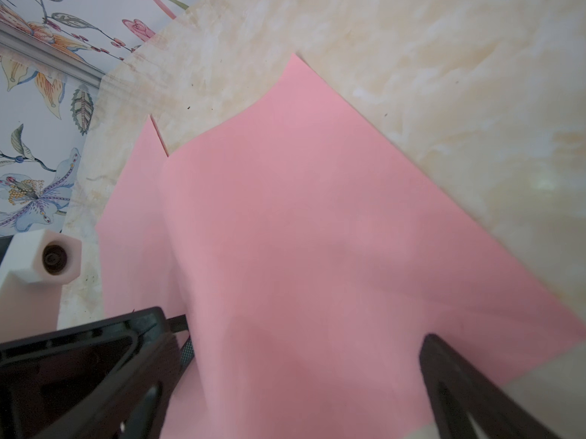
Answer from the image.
Depth of the spot at (133,381) from the viewer? Tell me briefly. Looks like 7.5 cm.
Which would the camera see as farther away: the spot at (305,149) or the spot at (161,403)? Tell me briefly. I think the spot at (305,149).
Where along the depth axis is the spot at (408,51), counting from the camera? Tell me briefly. Estimated at 11.9 cm.
How much distance separates the camera from the spot at (31,228)? Tell me briefly. About 54.4 cm.
